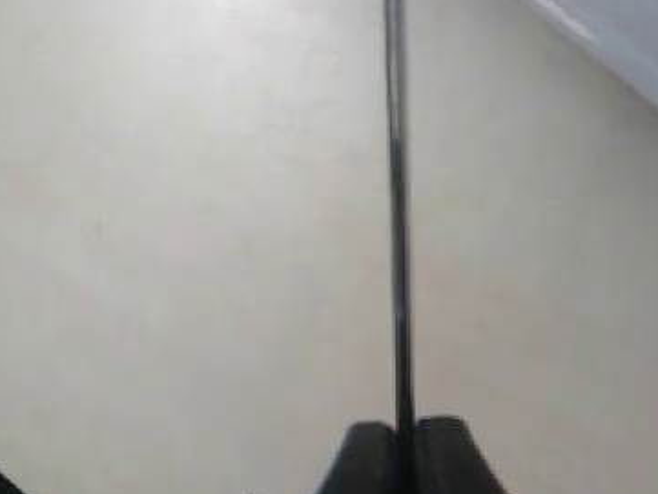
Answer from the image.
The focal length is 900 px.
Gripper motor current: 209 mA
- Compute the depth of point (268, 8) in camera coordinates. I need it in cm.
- 25.8 centimeters
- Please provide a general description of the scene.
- A long, thin, dark rod extends from the top of the view down to a pair of dark gripper fingers at the bottom edge. The background is a plain, pale beige surface, and part of a whitish object is visible in the upper right corner. The image is somewhat blurry.
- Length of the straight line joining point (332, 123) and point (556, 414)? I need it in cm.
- 9.7 centimeters
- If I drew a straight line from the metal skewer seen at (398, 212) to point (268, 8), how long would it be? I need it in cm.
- 7.3 centimeters
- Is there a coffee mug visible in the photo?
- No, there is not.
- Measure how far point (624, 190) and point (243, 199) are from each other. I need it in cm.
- 11.2 centimeters
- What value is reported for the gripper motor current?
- The reported gripper motor current is 209 mA.
